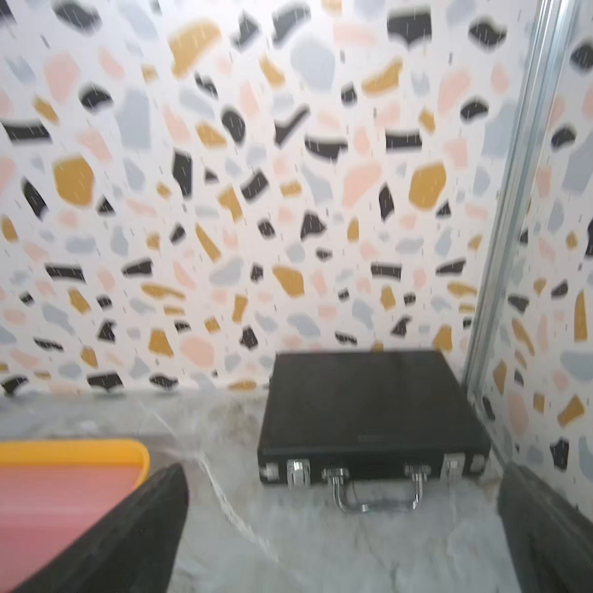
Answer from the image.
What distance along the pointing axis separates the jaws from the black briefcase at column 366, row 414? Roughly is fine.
10 in from the fingertips.

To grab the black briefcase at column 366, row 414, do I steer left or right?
I'm going with right.

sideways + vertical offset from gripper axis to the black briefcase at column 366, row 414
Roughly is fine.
It's 1 in right and 10 in down.

